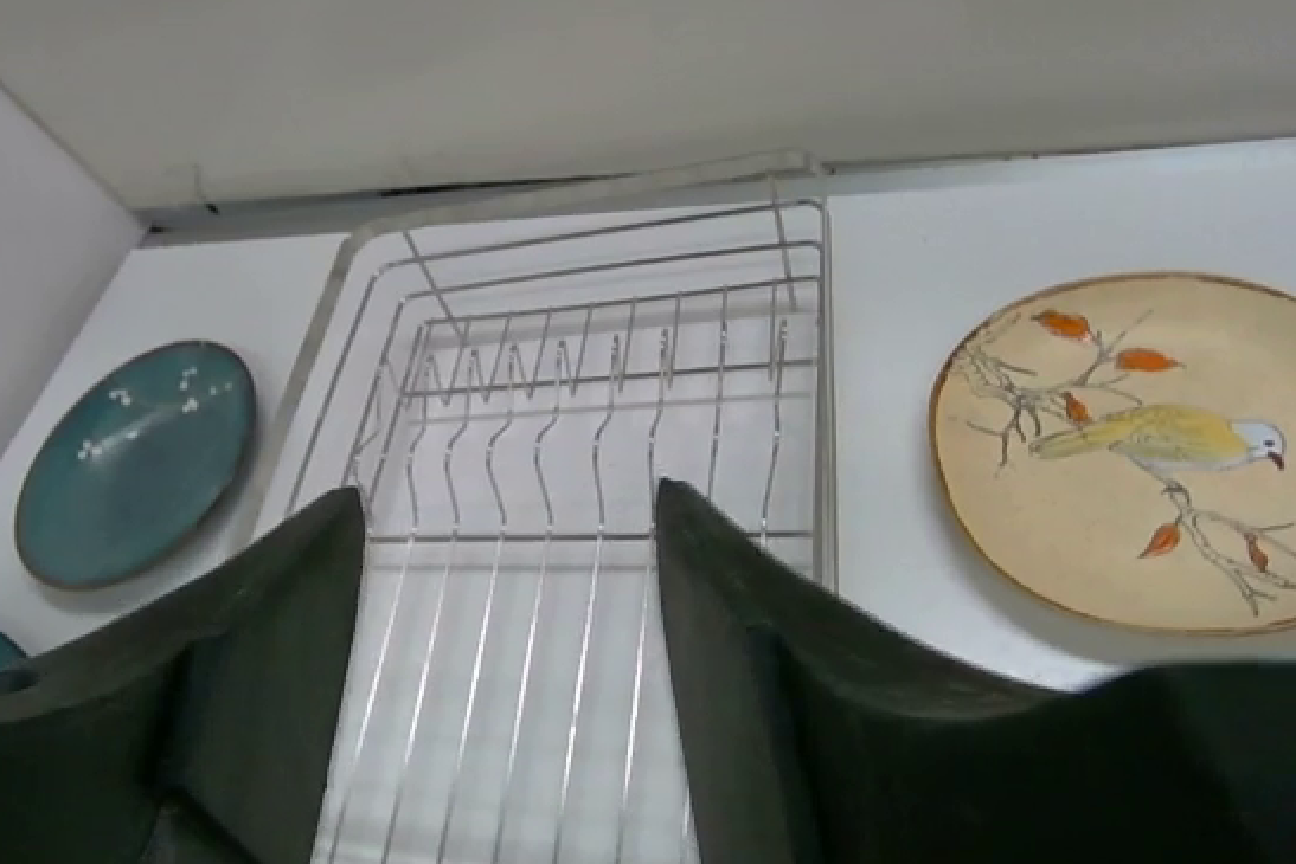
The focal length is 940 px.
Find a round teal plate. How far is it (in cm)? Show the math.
Location: (140, 460)
Edge pixels: (31, 571), (240, 361)
Size in the image = √((240 - 31)² + (571 - 361)²) = 296 px
Actual size ≈ 21.0 cm
Distance = focal length × actual size / size in the image = 940 × 21.0 / 296 = 66.7 cm
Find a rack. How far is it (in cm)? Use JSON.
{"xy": [508, 387], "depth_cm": 63.6}
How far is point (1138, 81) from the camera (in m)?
0.54
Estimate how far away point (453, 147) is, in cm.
74.0
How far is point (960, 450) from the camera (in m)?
0.47
